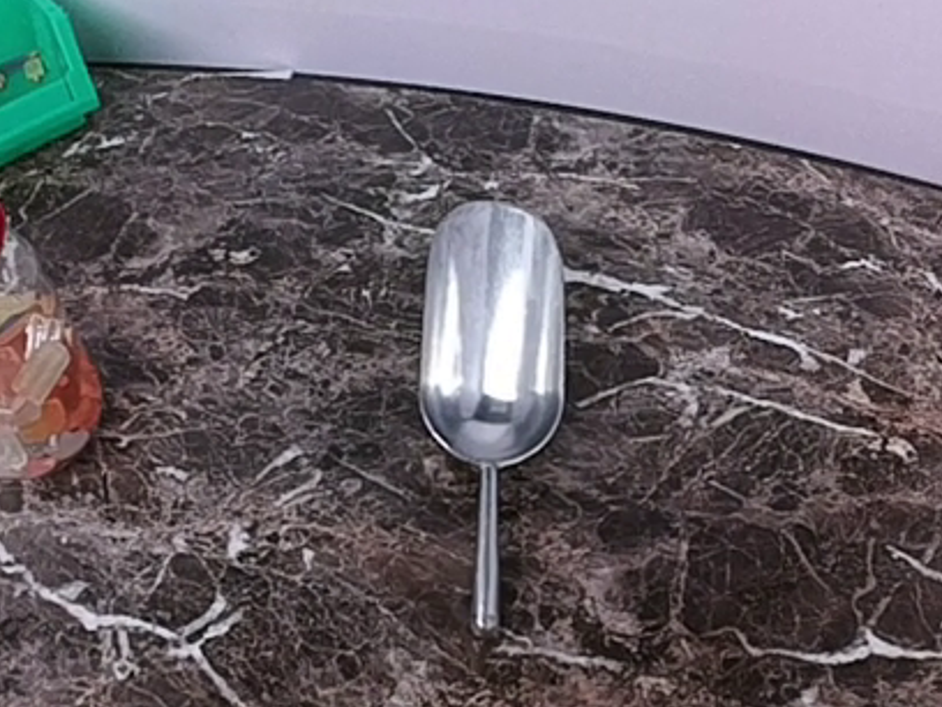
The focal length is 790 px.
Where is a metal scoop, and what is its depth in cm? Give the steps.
Pixel: (492, 285)
Edges: (491, 204), (491, 631)
Size in pixels = 631 - 204 = 427 px
Actual size ~ 17.5 cm
Distance from the camera = focal length * actual size / size in pixels = 790 * 17.5 / 427 = 32.4 cm
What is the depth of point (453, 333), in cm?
31.3
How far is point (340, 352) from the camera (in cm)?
36.6
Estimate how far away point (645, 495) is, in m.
0.327
